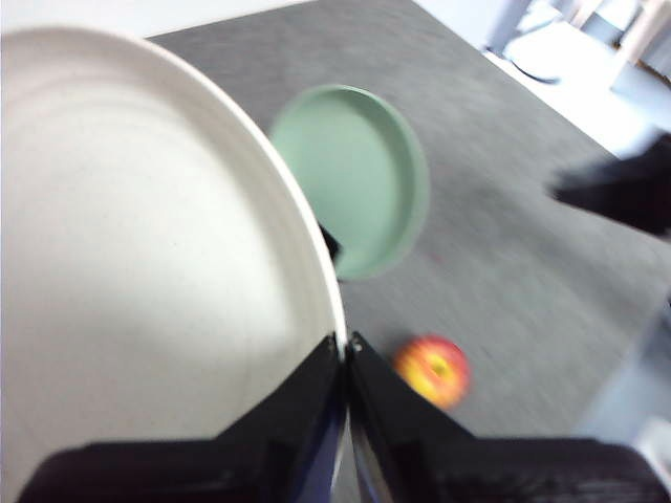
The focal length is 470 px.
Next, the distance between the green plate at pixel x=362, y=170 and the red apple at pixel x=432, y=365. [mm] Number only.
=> 212
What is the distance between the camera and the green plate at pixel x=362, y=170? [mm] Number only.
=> 498
